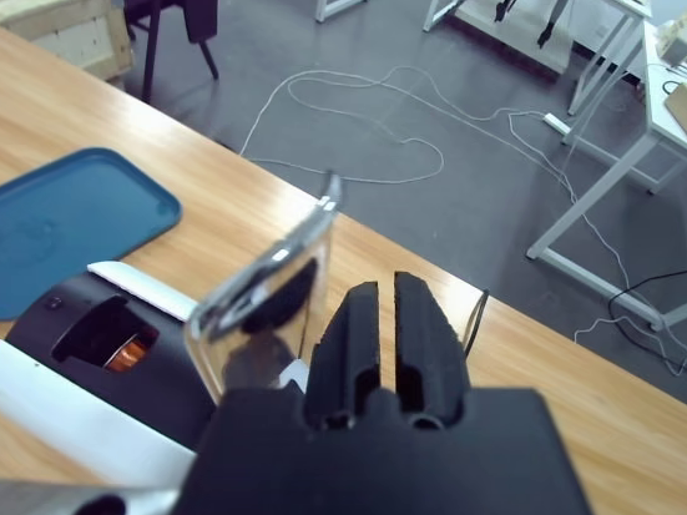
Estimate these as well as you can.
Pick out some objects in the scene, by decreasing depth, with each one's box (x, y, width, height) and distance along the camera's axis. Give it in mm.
white power strip: [542, 113, 28, 23], 2611 mm
black cable: [464, 289, 26, 69], 538 mm

